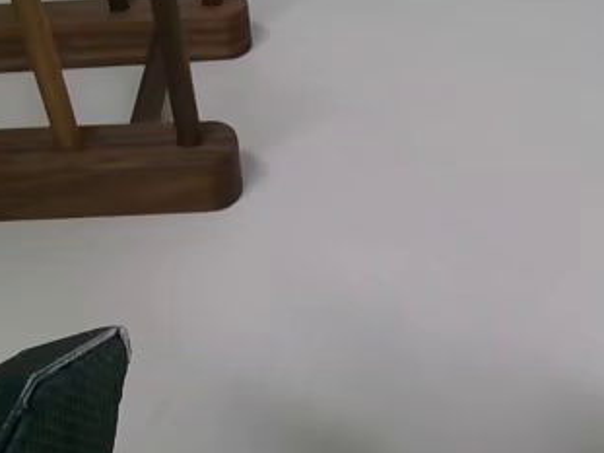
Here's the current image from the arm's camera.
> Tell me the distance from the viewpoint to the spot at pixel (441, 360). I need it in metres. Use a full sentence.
Seen from the camera, the spot at pixel (441, 360) lies at a depth of 0.182 metres.
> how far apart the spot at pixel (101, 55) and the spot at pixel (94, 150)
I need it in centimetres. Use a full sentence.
Going straight from the spot at pixel (101, 55) to the spot at pixel (94, 150) covers 8.9 centimetres.
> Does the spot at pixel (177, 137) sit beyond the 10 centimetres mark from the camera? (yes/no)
yes
